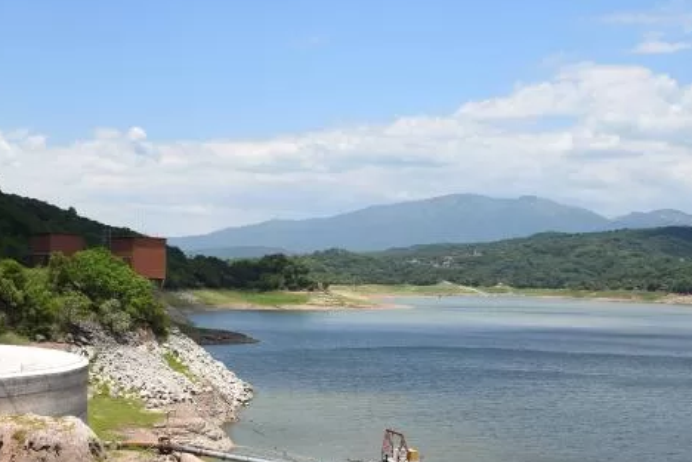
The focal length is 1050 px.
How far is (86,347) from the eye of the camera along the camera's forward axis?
67084mm

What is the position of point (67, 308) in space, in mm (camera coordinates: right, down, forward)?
(-19184, 5375, 70425)

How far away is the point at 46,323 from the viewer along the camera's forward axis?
65925 millimetres

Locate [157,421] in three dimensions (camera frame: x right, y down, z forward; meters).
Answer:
(-10.00, 10.10, 54.82)

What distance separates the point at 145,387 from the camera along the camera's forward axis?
203 feet

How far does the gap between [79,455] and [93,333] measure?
37744mm

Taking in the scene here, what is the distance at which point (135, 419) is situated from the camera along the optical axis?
53918mm

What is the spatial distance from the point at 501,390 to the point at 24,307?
36456mm

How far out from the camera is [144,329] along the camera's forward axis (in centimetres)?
7842

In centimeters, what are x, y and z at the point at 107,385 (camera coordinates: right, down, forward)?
(-1387, 901, 5970)

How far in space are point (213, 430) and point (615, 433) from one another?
2322 cm

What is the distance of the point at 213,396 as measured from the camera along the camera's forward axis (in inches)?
2587

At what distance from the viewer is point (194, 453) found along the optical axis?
4832cm

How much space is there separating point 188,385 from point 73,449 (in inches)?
1305

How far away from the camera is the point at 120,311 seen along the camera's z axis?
7590cm

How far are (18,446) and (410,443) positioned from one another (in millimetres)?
27535

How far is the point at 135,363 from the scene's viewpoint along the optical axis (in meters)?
67.2
